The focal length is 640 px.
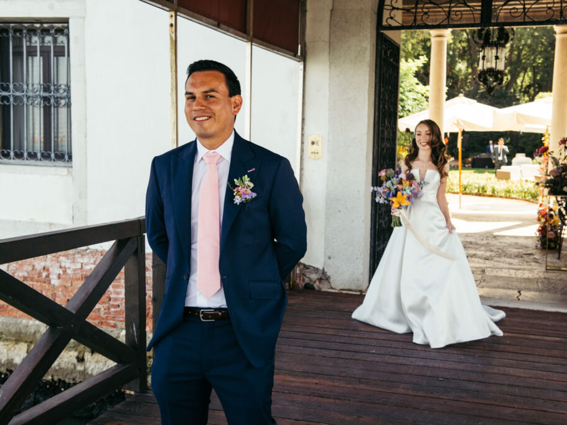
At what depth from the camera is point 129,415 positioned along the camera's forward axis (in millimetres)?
3819

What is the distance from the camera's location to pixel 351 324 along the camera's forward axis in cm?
585

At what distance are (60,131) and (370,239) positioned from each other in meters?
3.71

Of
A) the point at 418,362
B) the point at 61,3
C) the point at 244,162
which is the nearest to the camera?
the point at 244,162

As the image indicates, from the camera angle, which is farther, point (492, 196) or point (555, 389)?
point (492, 196)

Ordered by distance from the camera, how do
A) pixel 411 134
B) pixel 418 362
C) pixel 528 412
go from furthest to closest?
pixel 411 134 > pixel 418 362 > pixel 528 412

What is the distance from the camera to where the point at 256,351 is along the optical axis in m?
2.27

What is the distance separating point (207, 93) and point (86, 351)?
5.79 m

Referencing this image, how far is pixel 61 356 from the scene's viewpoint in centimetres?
739

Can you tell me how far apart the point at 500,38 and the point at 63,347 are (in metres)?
7.49

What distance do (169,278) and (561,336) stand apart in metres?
4.33

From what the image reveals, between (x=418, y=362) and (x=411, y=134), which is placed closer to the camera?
(x=418, y=362)

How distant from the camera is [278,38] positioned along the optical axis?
6283mm

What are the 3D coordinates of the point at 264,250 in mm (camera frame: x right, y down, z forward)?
(-69, 140, 2363)

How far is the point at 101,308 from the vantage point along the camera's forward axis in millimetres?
7172

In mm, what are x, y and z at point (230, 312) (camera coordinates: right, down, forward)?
(-184, 347, 2241)

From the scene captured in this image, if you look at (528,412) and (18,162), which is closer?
(528,412)

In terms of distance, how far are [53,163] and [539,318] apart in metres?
5.49

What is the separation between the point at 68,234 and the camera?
11.0 feet

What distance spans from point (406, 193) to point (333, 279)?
186 cm

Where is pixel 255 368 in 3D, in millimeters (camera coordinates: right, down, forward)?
(-100, 561, 2306)

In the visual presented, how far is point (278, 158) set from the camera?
2415 millimetres

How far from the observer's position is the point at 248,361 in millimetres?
2301
